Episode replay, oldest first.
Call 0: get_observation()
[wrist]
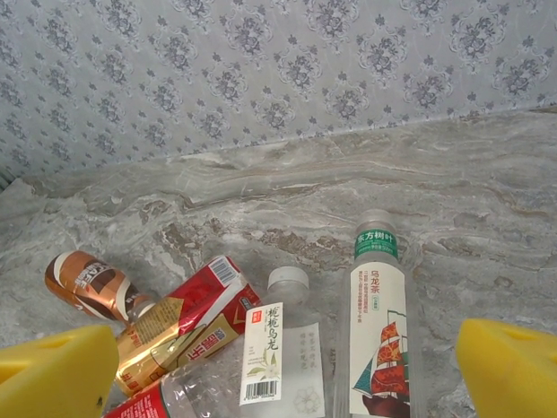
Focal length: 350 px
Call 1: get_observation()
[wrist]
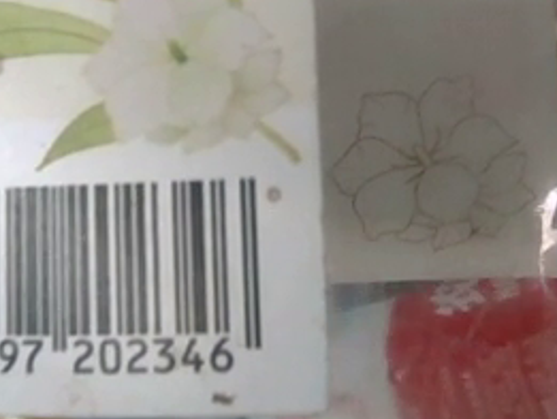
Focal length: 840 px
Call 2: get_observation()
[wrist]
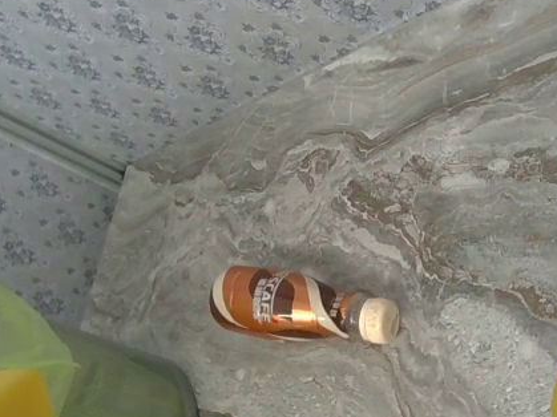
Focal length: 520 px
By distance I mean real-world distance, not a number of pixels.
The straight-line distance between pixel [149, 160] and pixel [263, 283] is 458 millimeters.
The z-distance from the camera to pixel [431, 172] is 423 millimeters.
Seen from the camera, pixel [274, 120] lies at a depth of 618 millimeters.
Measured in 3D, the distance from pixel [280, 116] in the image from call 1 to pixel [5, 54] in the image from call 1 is 19 millimeters.
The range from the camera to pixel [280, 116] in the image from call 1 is 54 millimeters.
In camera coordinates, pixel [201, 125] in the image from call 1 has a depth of 54 millimeters.
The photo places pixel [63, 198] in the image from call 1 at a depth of 56 millimeters.
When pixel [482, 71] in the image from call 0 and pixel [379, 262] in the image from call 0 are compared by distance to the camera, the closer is pixel [379, 262] in the image from call 0.
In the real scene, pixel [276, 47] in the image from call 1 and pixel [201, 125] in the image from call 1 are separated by 7 millimeters, point to point.
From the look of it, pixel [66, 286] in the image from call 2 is 826 millimeters from the camera.
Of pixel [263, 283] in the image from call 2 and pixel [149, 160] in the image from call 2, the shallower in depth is pixel [263, 283] in the image from call 2.
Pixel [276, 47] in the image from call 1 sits 54 millimeters from the camera.
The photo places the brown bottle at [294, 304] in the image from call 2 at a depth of 404 millimeters.
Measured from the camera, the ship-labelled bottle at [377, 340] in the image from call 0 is 247 millimeters away.
